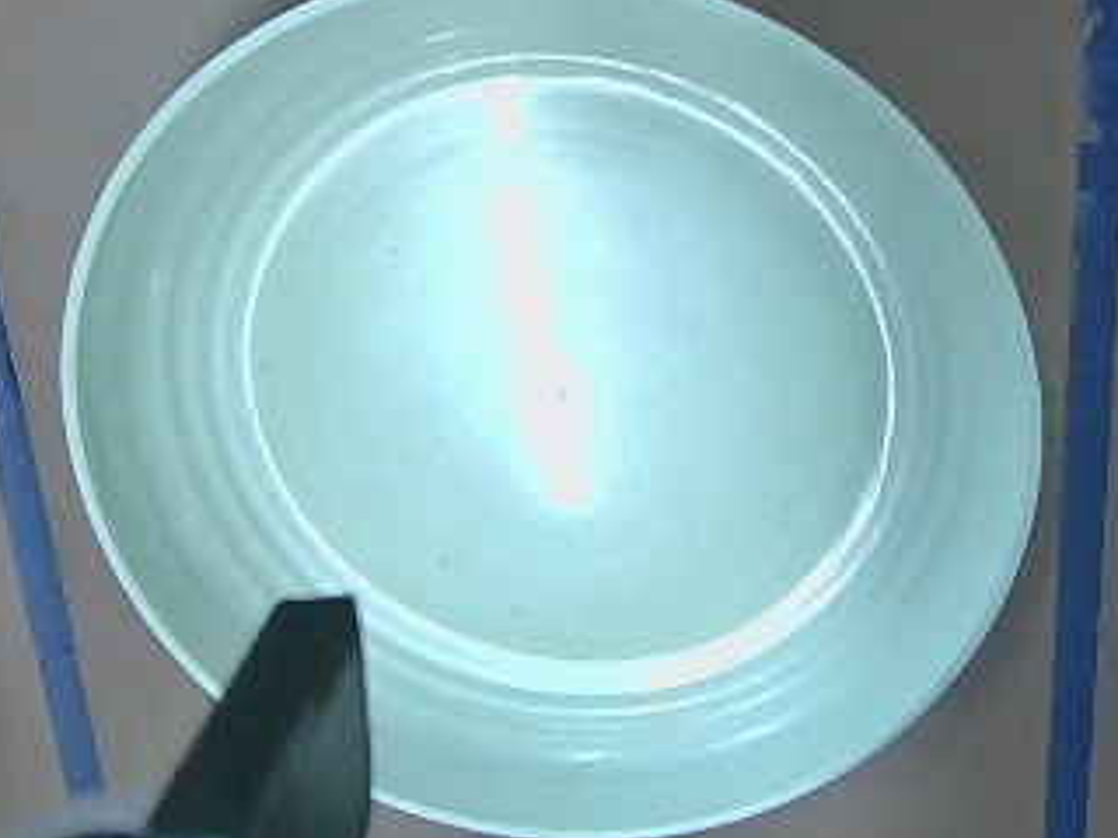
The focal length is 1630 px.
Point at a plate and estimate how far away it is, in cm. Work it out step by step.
Location: (522, 309)
Edge pixels: (144, 131), (965, 656)
Span in pixels = √((965 - 144)² + (656 - 131)²) = 975 px
Actual span ≈ 19.6 cm
Depth = focal length · actual span / span in pixels = 1630 · 19.6 / 975 = 32.8 cm
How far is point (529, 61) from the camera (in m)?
0.315
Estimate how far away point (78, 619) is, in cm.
38.1
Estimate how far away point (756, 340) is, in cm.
33.8
